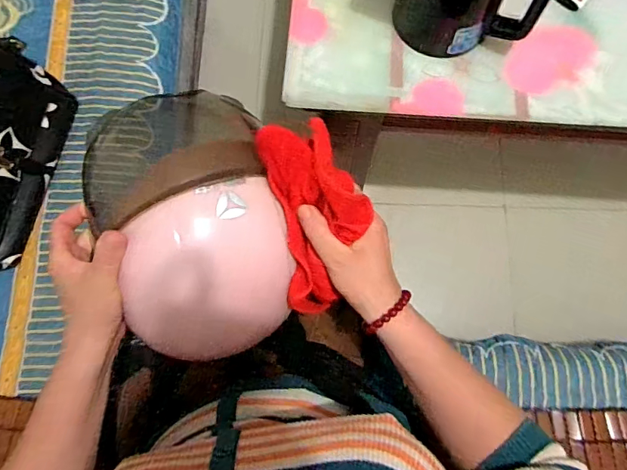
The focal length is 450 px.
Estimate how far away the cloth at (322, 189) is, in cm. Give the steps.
Endpoints: (276, 124), (315, 313)
Physical span ≈ 17.5 cm
Span in the image = √((315 - 276)² + (313 - 124)²) = 193 px
Distance from the camera = focal length · physical span / span in the image = 450 · 17.5 / 193 = 40.8 cm
